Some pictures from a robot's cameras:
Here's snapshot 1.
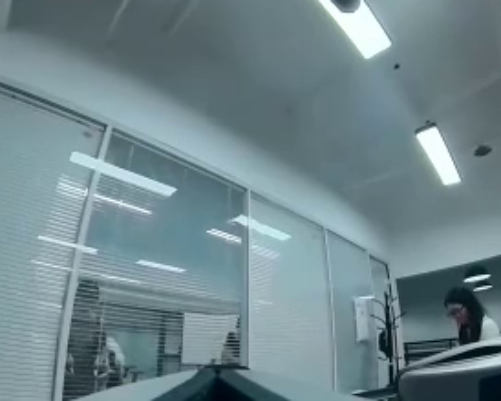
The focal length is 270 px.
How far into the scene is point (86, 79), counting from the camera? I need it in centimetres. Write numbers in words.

One hundred forty-four centimetres.

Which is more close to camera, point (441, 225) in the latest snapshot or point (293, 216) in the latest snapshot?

Point (293, 216) in the latest snapshot.

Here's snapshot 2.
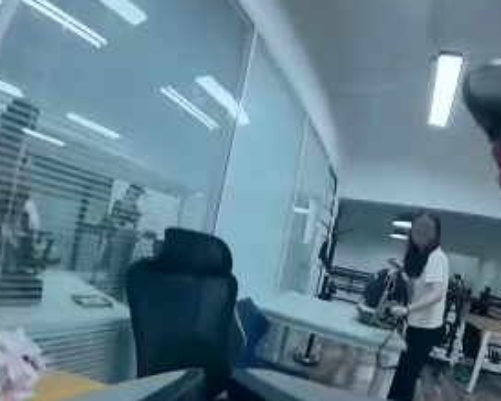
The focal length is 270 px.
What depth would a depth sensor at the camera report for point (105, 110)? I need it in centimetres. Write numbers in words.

Seventy-nine centimetres.

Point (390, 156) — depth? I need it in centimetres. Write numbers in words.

Four hundred sixteen centimetres.

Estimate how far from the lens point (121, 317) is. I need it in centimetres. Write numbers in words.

Ninety centimetres.

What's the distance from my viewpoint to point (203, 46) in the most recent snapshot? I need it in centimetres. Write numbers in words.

One hundred nineteen centimetres.

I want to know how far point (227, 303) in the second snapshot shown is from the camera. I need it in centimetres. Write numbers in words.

One hundred seventeen centimetres.

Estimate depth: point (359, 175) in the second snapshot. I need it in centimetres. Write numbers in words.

Four hundred thirty-four centimetres.

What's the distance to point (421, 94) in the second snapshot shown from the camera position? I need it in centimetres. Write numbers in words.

Three hundred forty-three centimetres.

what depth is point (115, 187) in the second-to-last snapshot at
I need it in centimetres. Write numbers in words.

One hundred thirty-seven centimetres.

